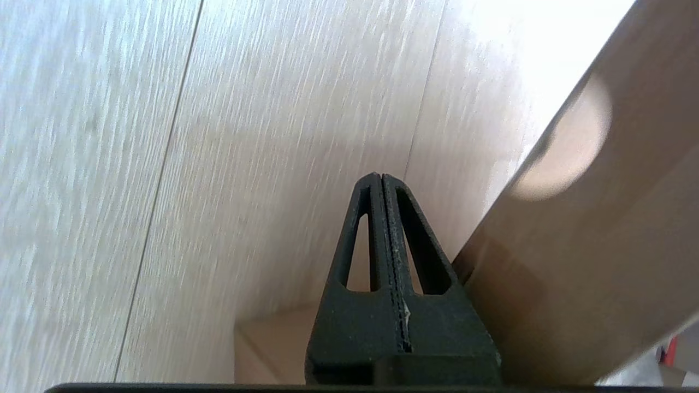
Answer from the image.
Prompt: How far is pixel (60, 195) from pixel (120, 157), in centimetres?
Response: Close to 3.7 cm.

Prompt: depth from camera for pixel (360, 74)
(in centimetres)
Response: Around 28.5 cm.

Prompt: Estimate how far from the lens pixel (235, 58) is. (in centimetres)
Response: Pixel (235, 58) sits about 22.7 cm away.

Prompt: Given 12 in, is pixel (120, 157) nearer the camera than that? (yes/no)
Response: yes

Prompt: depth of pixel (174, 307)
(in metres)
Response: I'd estimate 0.250 m.

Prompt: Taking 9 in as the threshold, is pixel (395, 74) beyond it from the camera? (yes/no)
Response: yes

